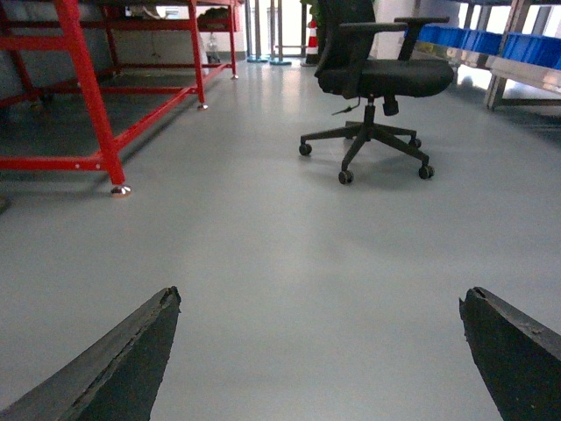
3D distance between the point at [497, 67] and the point at [546, 68]	0.45 m.
the point at [96, 167] range from camera	1.35 m.
estimated 3D distance, the point at [23, 89] to the point at [524, 350]	3.33 m.
farther one between the point at [346, 63] and the point at [524, 350]	The point at [346, 63].
the point at [546, 68] z distance from camera	1.88 m.
depth of the point at [23, 89]	2.57 m.
the point at [350, 203] depth value	1.37 m.
